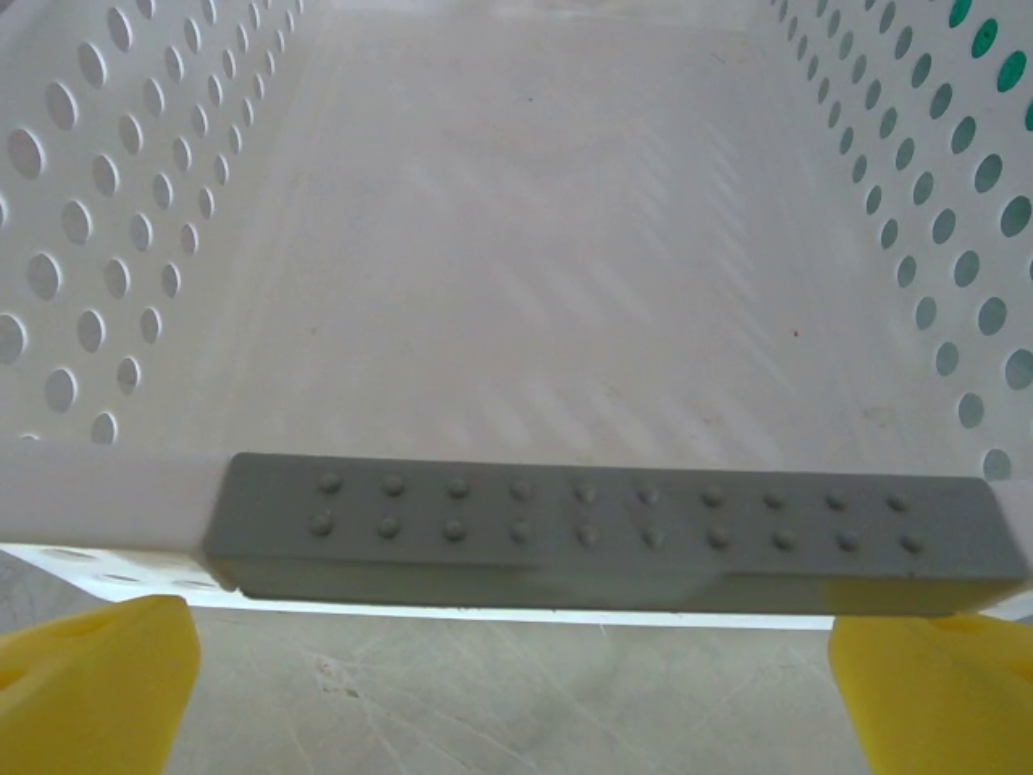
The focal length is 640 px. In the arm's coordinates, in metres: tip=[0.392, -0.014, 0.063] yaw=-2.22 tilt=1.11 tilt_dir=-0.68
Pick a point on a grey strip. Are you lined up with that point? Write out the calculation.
Grey strip: at (620, 533)
Where the gripper would land if lowered vertically: (512, 629)
Error right in the image ≈ 0.009 m
Error up in the image ≈ -0.001 m
Image right, in the arm's axes = (cos(yaw), sin(yaw)) = (cos(-2.22), sin(-2.22)) = (-0.605, -0.797)
Image up, in the arm's axes = (-sin(yaw), cos(yaw)) = (0.797, -0.605)
Move = error right · image right + error up · image up = 0.009 · (-0.605, -0.797) + (-0.001) · (0.797, -0.605) = (-0.006, -0.007) m
Target = tip + move = (0.392, -0.014) + (-0.006, -0.007) = (0.386, -0.021) m
Distance to move = √((-0.006)² + (-0.007)²) = 0.009 m
Lined up (within 0.02 m)? 0.009 < 0.02, so yes
